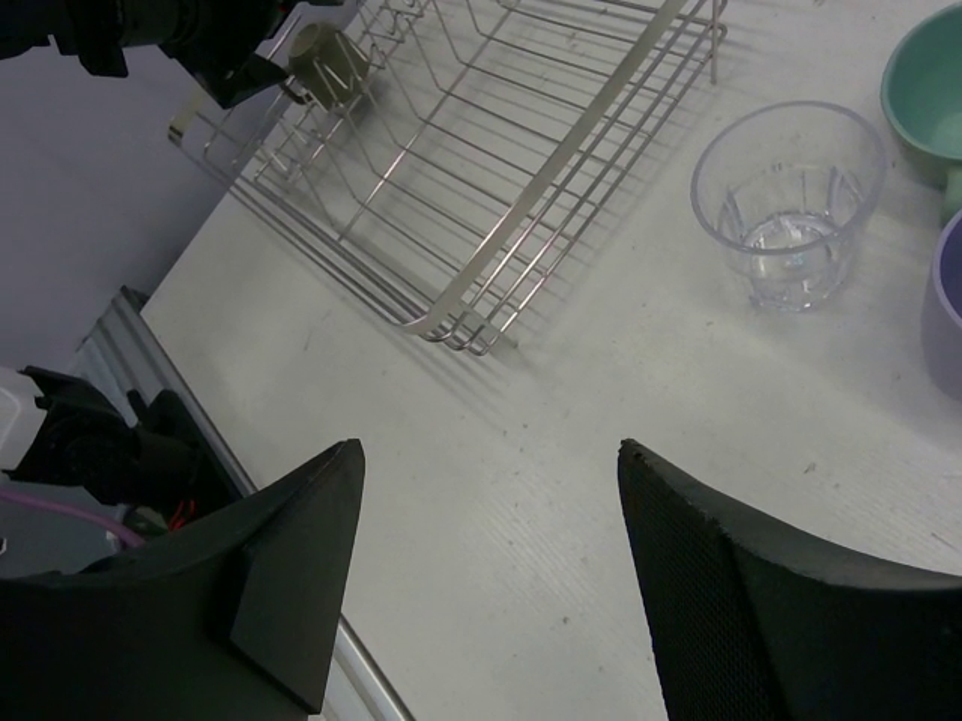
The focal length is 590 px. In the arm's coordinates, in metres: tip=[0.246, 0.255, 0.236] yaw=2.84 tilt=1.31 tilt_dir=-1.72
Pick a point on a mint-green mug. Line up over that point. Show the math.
Mint-green mug: pixel (923, 74)
Where the gripper would land: (676, 535)
Gap right in the picture ≈ 0.162 m
Gap up in the picture ≈ 0.218 m
Picture right, in the arm's axes = (cos(yaw), sin(yaw)) = (cos(2.84), sin(2.84)) = (-0.955, 0.297)
Picture up, in the arm's axes = (-sin(yaw), cos(yaw)) = (-0.297, -0.955)
Move = gap right * picture right + gap up * picture up = 0.162 * (-0.955, 0.297) + 0.218 * (-0.297, -0.955) = (-0.219, -0.160) m
Goal = tip + move = (0.246, 0.255) + (-0.219, -0.160) = (0.027, 0.095) m
Length of the move = sqrt((-0.219)^2 + (-0.160)^2) = 0.271 m
Already lined up (within 0.02 m)? 0.271 >= 0.02, so no
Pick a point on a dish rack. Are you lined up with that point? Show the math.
Dish rack: pixel (442, 191)
Where the gripper would land: (676, 535)
Gap right in the picture ≈ -0.159 m
Gap up in the picture ≈ 0.289 m
Picture right, in the arm's axes = (cos(yaw), sin(yaw)) = (cos(2.84), sin(2.84)) = (-0.955, 0.297)
Picture up, in the arm's axes = (-sin(yaw), cos(yaw)) = (-0.297, -0.955)
Move = gap right * picture right + gap up * picture up = -0.159 * (-0.955, 0.297) + 0.289 * (-0.297, -0.955) = (0.066, -0.323) m
Goal = tip + move = (0.246, 0.255) + (0.066, -0.323) = (0.312, -0.068) m
Length of the move = sqrt(0.066^2 + (-0.323)^2) = 0.330 m
Lined up (within 0.02 m)? 0.330 >= 0.02, so no
